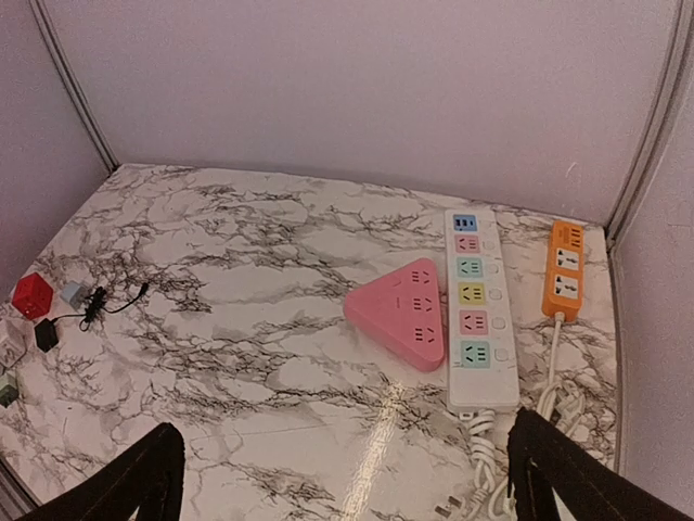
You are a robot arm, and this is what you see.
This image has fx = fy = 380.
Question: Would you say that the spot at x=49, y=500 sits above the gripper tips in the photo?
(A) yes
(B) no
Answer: B

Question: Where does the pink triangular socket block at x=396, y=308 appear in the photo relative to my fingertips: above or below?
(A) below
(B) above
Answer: B

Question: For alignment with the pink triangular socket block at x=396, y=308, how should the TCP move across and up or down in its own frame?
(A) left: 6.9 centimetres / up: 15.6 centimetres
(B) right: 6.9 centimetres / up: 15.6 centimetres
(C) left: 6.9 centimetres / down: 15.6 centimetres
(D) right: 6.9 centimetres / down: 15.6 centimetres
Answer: D

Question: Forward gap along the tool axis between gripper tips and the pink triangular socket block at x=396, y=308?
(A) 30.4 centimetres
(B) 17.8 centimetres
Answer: A

